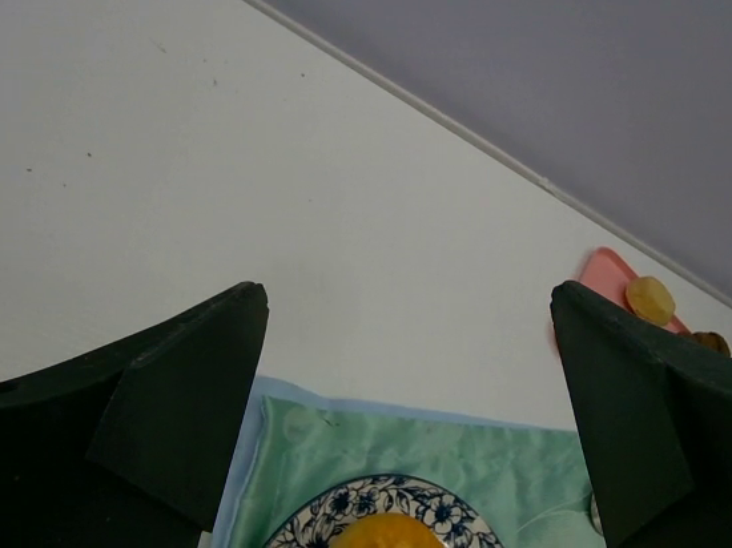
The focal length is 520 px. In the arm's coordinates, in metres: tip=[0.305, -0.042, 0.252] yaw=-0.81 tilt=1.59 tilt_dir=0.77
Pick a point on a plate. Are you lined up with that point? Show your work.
Plate: pixel (321, 520)
Where the gripper would land if it went straight down: (199, 484)
Offset right in the picture ≈ 0.072 m
Offset up in the picture ≈ -0.014 m
Picture right, in the arm's axes = (cos(yaw), sin(yaw)) = (cos(-0.81), sin(-0.81)) = (0.689, -0.724)
Picture up, in the arm's axes = (-sin(yaw), cos(yaw)) = (0.724, 0.689)
Move = offset right × picture right + offset up × picture up = 0.072 × (0.689, -0.724) + (-0.014) × (0.724, 0.689) = (0.039, -0.062) m
Target = tip + move = (0.305, -0.042) + (0.039, -0.062) = (0.344, -0.104) m
Length of the move = √(0.039² + (-0.062)²) = 0.073 m
Lined up (within 0.02 m)? 0.073 ≥ 0.02, so no
